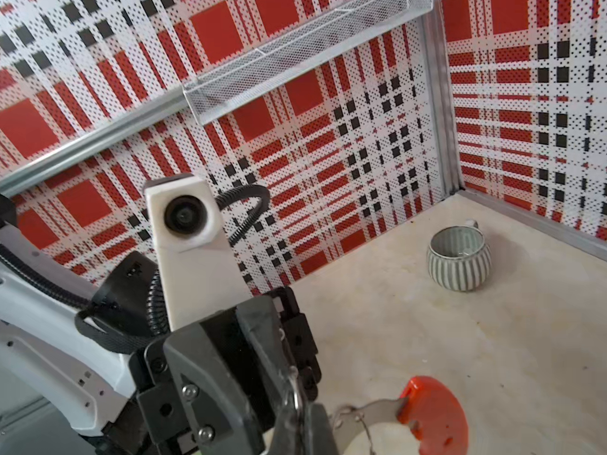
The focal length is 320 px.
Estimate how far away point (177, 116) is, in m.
0.596
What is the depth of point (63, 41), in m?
0.504
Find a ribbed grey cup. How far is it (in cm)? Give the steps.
Pixel: (463, 265)
Edge pixels: (447, 228), (469, 290)
Apparent size = √((469 - 447)² + (290 - 228)²) = 66 px
Actual size ≈ 10.8 cm
Depth = focal length · actual size / apparent size = 320 · 10.8 / 66 = 52.4 cm
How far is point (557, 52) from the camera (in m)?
0.471
